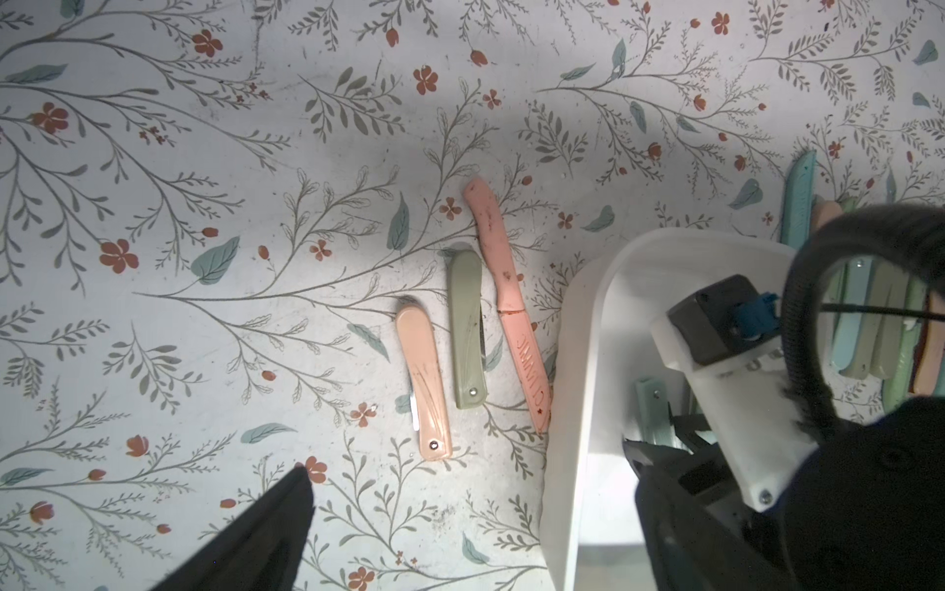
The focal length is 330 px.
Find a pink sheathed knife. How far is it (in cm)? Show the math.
Pixel: (480, 198)
Edges: (474, 178), (547, 424)
Size in the image = sqrt((547 - 474)**2 + (424 - 178)**2) = 257 px
True size ~ 16.9 cm
Depth = focal length * true size / size in the image = 330 * 16.9 / 257 = 21.7 cm
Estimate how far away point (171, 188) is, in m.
0.196
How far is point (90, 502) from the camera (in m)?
0.194
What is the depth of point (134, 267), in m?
0.194
